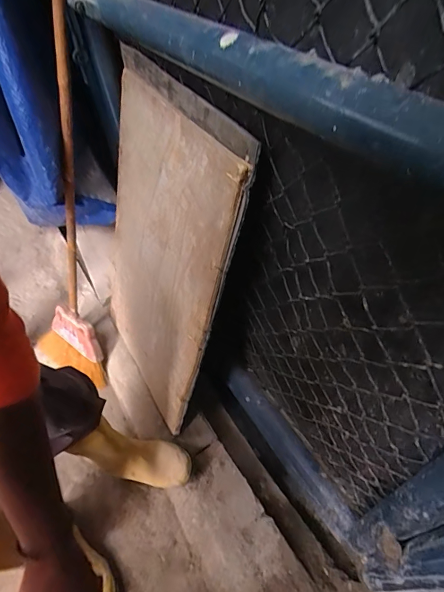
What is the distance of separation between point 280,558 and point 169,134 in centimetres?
90.1

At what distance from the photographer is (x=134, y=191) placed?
87.5 cm

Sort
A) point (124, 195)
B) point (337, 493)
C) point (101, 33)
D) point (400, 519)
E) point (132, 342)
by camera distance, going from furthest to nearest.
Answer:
point (132, 342) > point (124, 195) > point (337, 493) > point (101, 33) > point (400, 519)

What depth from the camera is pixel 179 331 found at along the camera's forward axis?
0.81 metres

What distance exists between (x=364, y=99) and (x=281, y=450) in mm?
829

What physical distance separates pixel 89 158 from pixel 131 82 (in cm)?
40.3

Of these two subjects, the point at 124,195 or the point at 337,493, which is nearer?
the point at 337,493

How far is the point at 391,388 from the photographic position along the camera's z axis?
1.671ft

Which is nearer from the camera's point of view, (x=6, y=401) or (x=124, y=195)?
(x=6, y=401)

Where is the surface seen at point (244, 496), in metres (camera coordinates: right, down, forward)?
(0.055, 0.483, 0.883)

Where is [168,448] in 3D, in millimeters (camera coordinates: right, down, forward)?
(-134, 382, 916)

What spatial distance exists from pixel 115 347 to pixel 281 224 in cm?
80.6

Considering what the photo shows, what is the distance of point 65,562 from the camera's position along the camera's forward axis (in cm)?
38.3

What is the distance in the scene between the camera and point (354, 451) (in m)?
0.68

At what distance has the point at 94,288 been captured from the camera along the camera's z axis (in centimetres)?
135.6

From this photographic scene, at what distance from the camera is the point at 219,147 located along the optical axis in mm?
551

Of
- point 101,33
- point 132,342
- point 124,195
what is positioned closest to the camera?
point 101,33

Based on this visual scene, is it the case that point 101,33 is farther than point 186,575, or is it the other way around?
point 186,575

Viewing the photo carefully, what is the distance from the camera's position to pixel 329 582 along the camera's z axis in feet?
2.60

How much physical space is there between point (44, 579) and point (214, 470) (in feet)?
1.97

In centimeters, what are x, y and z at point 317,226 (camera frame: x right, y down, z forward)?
(12.1, -8.8, 46.3)

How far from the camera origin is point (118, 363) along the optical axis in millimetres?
1161

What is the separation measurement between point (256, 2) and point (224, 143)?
179mm
